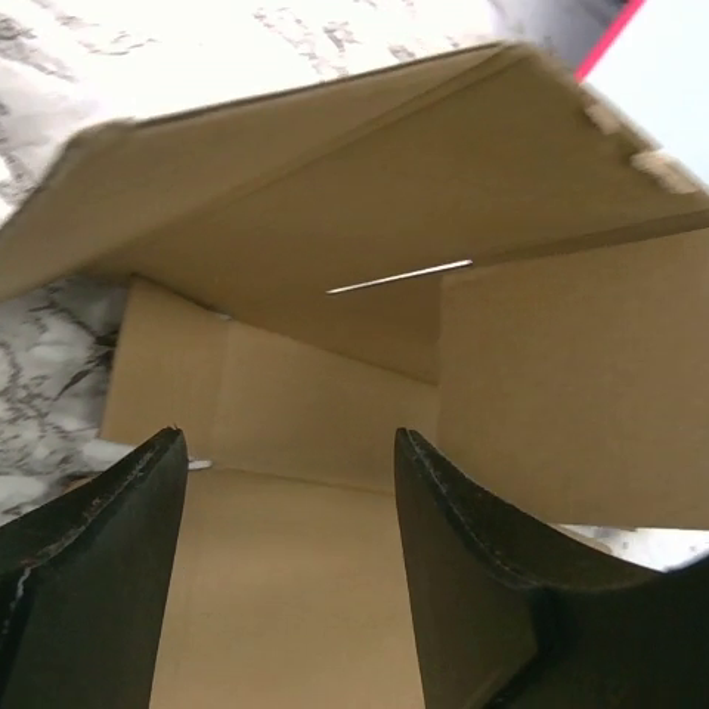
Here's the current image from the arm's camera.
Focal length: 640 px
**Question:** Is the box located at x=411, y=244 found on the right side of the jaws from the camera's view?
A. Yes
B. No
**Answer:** A. Yes

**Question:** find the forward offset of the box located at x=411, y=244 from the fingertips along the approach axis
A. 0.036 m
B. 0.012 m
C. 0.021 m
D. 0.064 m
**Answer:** A. 0.036 m

